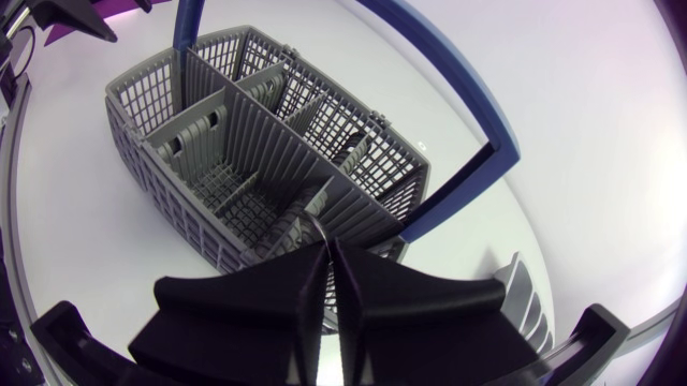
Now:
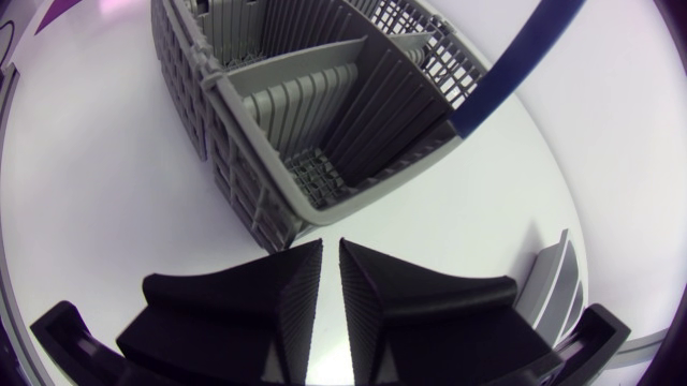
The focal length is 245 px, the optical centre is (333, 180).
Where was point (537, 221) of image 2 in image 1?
[492, 246]
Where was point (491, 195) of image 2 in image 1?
[450, 229]
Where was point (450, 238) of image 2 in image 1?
[418, 262]
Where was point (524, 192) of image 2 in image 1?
[480, 225]
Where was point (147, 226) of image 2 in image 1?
[199, 255]
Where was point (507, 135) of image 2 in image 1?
hidden
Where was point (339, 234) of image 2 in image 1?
hidden
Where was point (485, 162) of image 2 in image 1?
hidden
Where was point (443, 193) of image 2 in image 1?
hidden
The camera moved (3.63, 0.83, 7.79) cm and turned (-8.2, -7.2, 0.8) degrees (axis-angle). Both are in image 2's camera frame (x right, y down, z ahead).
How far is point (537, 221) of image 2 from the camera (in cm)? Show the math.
Same point in image 1: (492, 246)
Lens distortion: too large to triangulate
Depth by eye ≈ 27.8 cm
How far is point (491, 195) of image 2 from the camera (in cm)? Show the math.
Same point in image 1: (450, 229)
Lens distortion: too large to triangulate
Depth by eye ≈ 25.3 cm
